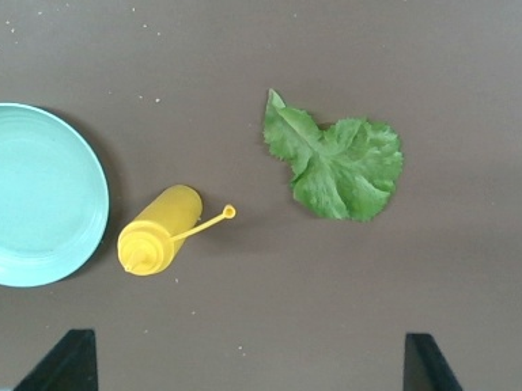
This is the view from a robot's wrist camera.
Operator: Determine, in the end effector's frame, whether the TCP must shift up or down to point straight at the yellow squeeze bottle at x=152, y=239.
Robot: down
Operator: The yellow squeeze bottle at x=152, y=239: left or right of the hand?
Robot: left
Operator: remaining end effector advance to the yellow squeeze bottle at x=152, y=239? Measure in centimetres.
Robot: 25.8 cm
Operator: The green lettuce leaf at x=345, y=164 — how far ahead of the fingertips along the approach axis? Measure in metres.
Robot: 0.395 m
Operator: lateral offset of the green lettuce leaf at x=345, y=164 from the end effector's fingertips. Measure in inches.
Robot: 2.9 in to the right
